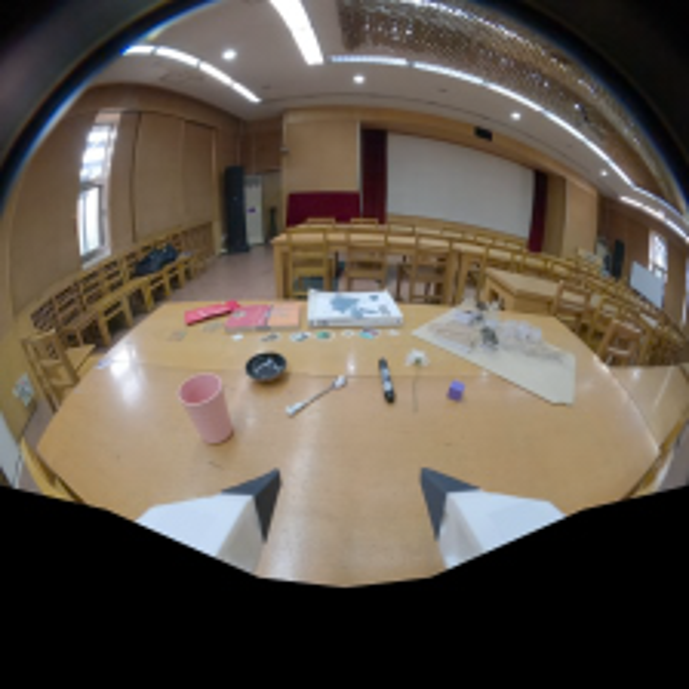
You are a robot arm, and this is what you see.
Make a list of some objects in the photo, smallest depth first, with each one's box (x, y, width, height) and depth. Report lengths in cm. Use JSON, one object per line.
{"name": "pink cup", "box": [178, 372, 56, 71], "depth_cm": 41.8}
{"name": "black bowl", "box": [246, 354, 40, 27], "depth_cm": 58.8}
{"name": "pink book", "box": [225, 305, 46, 27], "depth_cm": 79.2}
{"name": "orange book", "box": [268, 305, 33, 24], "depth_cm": 81.4}
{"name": "white box", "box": [308, 289, 95, 40], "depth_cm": 82.0}
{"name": "pink book", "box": [185, 301, 55, 25], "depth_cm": 82.8}
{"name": "wooden chair", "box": [344, 225, 44, 67], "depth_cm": 244.4}
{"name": "wooden chair", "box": [286, 225, 49, 73], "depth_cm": 253.0}
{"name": "wooden chair", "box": [397, 234, 55, 71], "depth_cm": 284.8}

